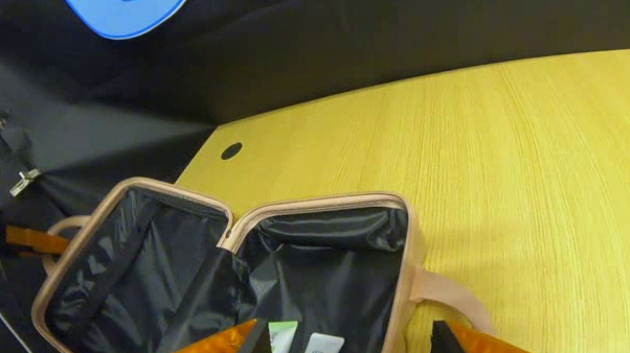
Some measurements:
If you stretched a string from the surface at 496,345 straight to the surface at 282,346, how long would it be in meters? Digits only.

0.247

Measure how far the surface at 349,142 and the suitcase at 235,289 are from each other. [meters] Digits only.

0.308

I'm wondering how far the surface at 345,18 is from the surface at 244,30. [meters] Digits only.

0.173

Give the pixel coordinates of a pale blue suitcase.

Not in view

